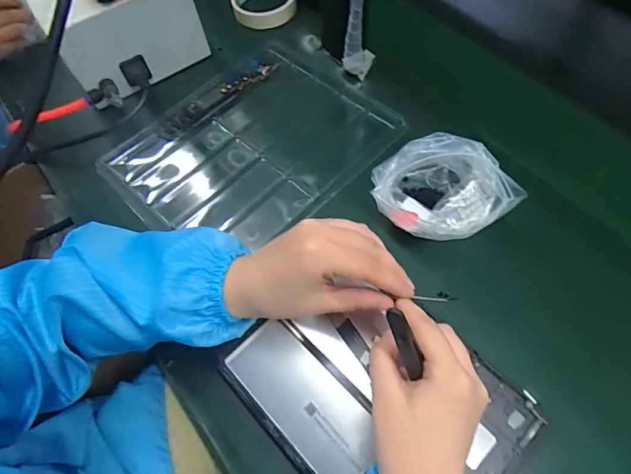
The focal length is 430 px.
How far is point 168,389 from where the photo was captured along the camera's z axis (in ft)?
1.809

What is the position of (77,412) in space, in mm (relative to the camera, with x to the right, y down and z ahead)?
(-290, 214, 522)

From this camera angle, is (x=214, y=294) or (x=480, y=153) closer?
(x=214, y=294)

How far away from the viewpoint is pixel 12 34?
1.815 ft

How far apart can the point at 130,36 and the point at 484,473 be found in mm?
532

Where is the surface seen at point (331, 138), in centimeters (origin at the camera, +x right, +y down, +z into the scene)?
(1.9, -11.2, 48.8)

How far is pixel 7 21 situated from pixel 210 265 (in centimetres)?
49.4

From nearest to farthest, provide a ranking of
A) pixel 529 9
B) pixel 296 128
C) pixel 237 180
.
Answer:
pixel 237 180
pixel 296 128
pixel 529 9

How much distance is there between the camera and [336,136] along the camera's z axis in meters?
0.488

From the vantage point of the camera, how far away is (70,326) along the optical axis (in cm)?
34.5

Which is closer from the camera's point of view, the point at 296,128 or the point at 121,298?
the point at 121,298

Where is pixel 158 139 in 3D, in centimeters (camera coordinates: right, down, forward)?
(-18.2, -11.2, 49.4)

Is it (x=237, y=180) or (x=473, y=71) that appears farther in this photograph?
(x=473, y=71)

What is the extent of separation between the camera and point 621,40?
2.084 ft

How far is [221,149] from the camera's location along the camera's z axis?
1.585 ft

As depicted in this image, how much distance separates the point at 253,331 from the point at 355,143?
0.245 metres

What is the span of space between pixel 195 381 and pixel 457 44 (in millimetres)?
444

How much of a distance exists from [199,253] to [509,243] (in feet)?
1.035

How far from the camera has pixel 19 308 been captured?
336 mm

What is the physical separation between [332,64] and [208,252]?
0.329m

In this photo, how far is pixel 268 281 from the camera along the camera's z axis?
29.2 cm

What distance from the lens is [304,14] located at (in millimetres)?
574

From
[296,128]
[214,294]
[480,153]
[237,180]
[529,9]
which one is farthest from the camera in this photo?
[529,9]
